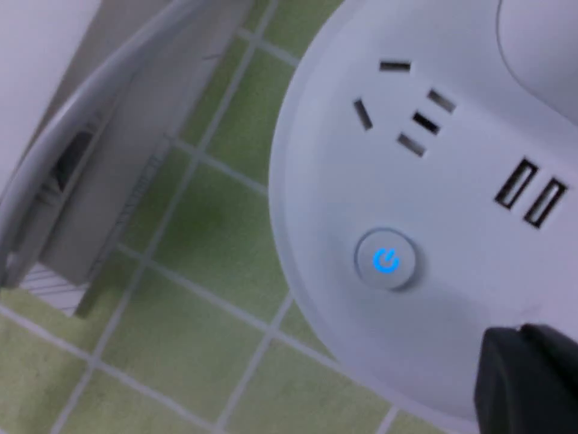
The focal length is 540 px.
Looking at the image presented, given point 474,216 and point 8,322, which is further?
point 8,322

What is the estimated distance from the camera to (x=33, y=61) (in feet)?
0.444

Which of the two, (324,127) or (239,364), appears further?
(239,364)

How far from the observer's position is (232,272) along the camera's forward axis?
7.08 inches

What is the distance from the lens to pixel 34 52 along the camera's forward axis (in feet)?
0.443

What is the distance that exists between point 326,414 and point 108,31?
0.438 feet

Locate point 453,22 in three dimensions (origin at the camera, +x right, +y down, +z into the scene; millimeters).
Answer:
(43, -51, 142)

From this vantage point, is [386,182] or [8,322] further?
[8,322]

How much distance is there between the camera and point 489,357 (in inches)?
4.37

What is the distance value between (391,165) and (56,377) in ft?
0.445

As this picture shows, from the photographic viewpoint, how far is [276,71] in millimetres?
169

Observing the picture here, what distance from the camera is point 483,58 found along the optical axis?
0.464ft

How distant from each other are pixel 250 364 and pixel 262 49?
102mm

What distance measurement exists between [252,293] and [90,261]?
0.054 metres

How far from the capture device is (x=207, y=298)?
0.182m

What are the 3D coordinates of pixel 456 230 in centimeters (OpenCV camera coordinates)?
(4.5, 0.4, 14.5)

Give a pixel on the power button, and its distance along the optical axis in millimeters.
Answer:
[385, 261], 146 millimeters

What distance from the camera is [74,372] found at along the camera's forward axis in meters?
0.190
